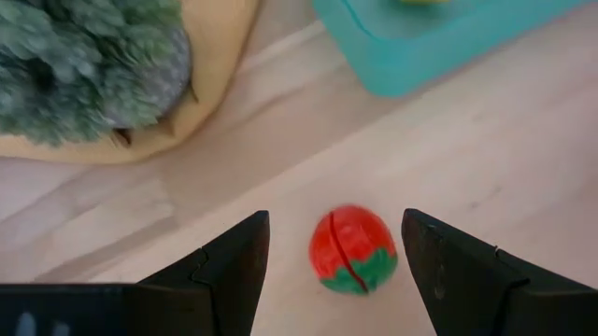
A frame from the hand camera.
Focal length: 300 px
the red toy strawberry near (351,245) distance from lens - 15 cm
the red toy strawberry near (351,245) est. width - 4 cm
